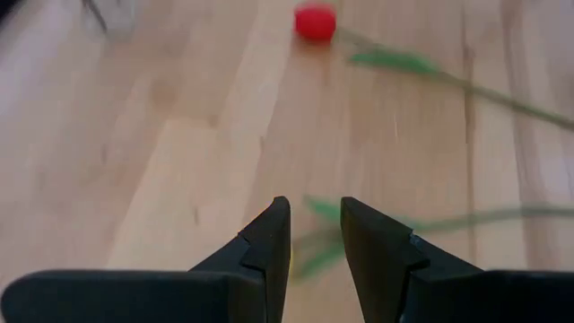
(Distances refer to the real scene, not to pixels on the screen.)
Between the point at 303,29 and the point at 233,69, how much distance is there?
0.282 feet

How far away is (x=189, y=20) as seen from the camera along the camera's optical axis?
1.055 feet

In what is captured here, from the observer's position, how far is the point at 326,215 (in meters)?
0.245

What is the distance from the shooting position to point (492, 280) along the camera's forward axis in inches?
1.46

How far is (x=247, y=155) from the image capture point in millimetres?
262

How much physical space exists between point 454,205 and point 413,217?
0.041 metres

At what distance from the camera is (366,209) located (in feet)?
0.306

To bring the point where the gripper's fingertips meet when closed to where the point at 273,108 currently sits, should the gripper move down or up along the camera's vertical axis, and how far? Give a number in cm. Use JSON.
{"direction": "up", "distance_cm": 7.4}

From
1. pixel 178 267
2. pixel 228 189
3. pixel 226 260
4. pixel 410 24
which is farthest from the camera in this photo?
pixel 410 24

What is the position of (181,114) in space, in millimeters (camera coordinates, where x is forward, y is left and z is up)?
(275, 102, 48)

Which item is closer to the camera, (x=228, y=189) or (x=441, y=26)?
(x=228, y=189)

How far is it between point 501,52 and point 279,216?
371 mm

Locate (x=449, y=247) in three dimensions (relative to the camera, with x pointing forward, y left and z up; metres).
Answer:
(0.240, -0.133, -0.068)

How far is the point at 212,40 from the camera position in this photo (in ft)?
1.023

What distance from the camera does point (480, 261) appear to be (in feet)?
0.775

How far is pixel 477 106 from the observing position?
29.6 centimetres

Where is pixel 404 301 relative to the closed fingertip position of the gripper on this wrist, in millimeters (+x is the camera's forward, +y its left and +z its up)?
(-49, -14, -10)

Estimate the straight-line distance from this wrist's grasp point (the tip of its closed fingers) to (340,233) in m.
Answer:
0.139

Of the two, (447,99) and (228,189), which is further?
(447,99)

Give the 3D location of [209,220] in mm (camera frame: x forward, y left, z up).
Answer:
(239, 66, -45)

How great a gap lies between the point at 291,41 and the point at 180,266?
24.8 centimetres

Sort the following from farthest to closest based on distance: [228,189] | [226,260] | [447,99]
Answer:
[447,99] > [228,189] > [226,260]

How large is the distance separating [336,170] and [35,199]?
0.836ft

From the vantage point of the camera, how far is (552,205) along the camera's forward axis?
25.8 centimetres

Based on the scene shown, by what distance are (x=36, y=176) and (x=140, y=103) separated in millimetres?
105

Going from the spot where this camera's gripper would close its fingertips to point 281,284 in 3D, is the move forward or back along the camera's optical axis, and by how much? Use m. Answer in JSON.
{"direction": "back", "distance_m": 0.028}

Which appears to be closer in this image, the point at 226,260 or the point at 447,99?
the point at 226,260
